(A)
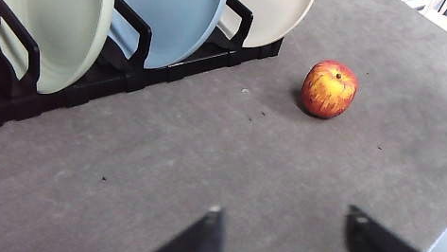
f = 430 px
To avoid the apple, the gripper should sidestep left.
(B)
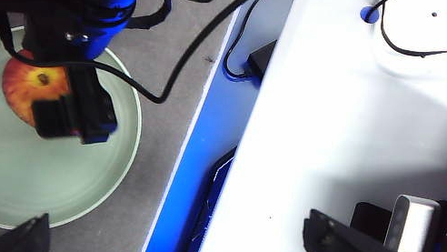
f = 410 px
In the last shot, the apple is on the left.
